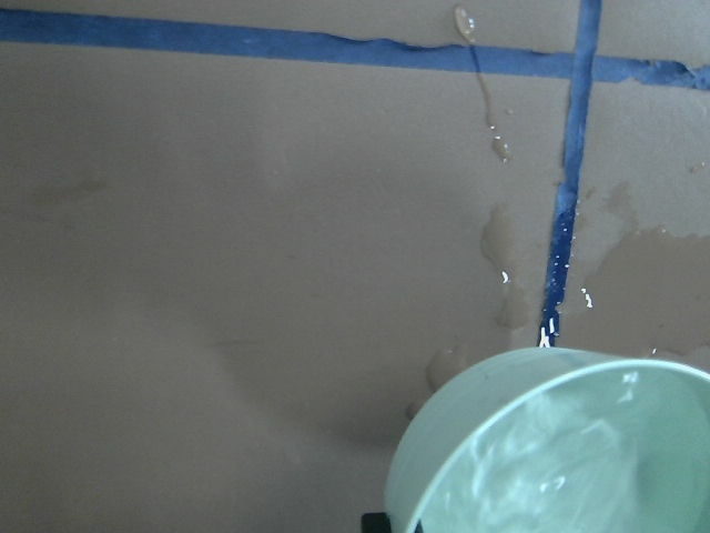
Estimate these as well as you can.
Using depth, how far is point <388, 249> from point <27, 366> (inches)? around 5.7 in
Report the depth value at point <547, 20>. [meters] around 0.201 m
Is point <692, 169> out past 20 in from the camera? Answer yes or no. no
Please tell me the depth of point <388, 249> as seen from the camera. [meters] around 0.209 m
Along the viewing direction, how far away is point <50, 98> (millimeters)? around 172 mm
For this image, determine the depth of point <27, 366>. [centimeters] around 19.1 cm
